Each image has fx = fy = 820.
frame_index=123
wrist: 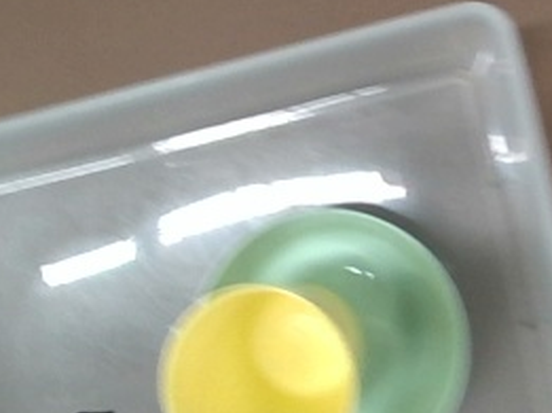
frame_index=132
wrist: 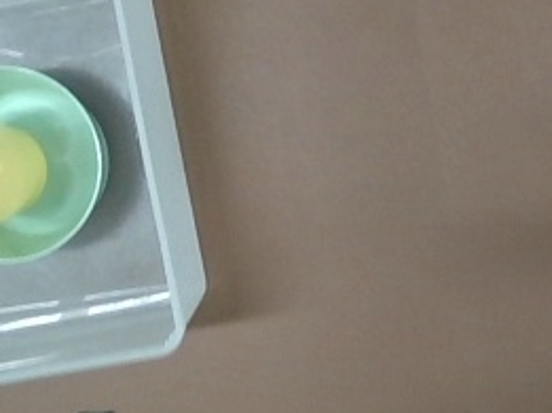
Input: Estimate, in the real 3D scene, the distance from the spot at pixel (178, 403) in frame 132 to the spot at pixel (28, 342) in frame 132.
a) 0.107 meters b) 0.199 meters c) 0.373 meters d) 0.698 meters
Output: a
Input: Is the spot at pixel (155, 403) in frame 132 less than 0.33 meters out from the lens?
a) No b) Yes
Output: a
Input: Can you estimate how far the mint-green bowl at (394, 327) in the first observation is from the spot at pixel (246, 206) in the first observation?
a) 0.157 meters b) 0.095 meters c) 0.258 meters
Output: b
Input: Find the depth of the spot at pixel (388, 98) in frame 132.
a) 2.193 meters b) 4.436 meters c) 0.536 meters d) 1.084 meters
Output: c
